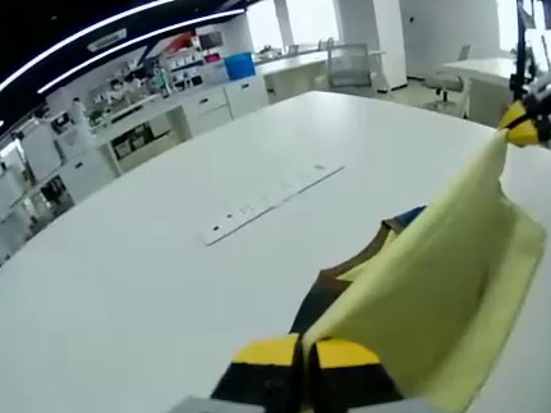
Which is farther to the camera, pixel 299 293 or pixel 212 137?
pixel 212 137

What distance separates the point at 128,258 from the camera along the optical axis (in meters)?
0.43

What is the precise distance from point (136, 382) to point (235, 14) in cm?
728.0

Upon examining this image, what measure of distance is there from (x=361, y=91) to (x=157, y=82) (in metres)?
4.20

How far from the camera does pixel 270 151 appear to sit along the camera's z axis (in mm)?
649

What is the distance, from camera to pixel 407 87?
12.407ft

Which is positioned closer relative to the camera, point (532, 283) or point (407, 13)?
point (532, 283)

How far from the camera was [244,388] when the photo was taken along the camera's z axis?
0.07 meters

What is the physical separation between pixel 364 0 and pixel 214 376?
4506 millimetres

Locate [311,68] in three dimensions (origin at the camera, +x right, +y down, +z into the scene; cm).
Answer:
(37.4, -159.6, 280.4)

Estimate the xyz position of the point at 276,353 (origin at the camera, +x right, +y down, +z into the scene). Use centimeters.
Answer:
(-0.1, 5.5, 9.2)

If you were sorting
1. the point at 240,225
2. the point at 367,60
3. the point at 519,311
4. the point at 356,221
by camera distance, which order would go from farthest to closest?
the point at 367,60, the point at 240,225, the point at 356,221, the point at 519,311

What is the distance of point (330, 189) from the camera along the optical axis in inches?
17.95

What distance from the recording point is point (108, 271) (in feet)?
1.36

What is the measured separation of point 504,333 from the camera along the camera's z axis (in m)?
0.17

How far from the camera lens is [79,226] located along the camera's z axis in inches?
24.17

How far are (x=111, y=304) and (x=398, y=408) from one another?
0.42m

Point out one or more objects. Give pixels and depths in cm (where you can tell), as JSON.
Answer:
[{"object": "thin white strip", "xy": [267, 194], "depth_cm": 48.4}, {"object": "white table", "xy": [101, 294], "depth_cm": 36.9}, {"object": "yellow-green cloth", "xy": [446, 281]}]
